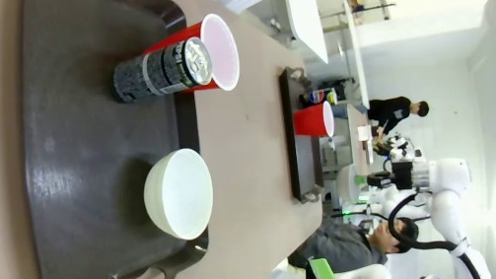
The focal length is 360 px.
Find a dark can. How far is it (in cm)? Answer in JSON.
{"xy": [180, 66], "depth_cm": 35.3}
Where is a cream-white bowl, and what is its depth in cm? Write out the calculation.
Location: (177, 186)
Edges: (178, 150), (178, 237)
Size in pixels = 237 - 150 = 87 px
Real size ≈ 10.2 cm
Distance = focal length · real size / size in pixels = 360 · 10.2 / 87 = 42.2 cm
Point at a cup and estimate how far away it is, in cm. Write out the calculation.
Location: (314, 120)
Edges: (313, 105), (313, 135)
Size in pixels = 135 - 105 = 30 px
Real size ≈ 8.6 cm
Distance = focal length · real size / size in pixels = 360 · 8.6 / 30 = 103.2 cm
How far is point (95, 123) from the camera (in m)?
0.389
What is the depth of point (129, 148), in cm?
43.6
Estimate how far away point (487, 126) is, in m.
3.537
